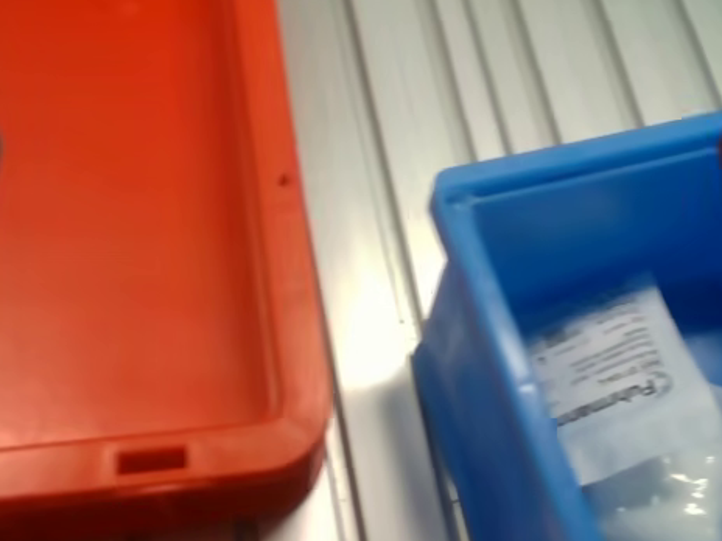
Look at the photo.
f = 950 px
Q: For pixel (x=119, y=251) and pixel (x=106, y=516), which is farther from the camera? Tell me briefly.
A: Pixel (x=119, y=251) is further away.
Q: Give the depth of pixel (x=655, y=243) relative to the camera. A rough figure will do. Tell me briefly.
A: Looks like 0.34 m.
Q: Under 0.6 m from the camera, pixel (x=161, y=10)?
A: Yes
